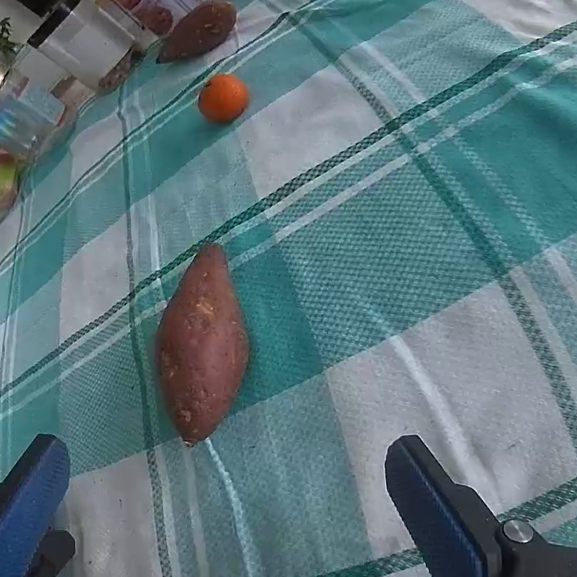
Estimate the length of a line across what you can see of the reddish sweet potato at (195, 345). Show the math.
Actual span: about 3.8 cm
Endpoints: (154, 356), (246, 333)
Span in the image = sqrt((246 - 154)^2 + (356 - 333)^2) = 95 px
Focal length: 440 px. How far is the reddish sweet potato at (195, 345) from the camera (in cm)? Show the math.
Distance = focal length * actual span / span in the image = 440 * 3.8 / 95 = 17.6 cm
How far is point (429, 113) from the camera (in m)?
0.17
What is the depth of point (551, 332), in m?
0.12
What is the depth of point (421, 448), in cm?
9.7
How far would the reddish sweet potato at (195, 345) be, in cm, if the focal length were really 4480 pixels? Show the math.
Distance = focal length * actual span / span in the image = 4480 * 3.8 / 95 = 179.2 cm
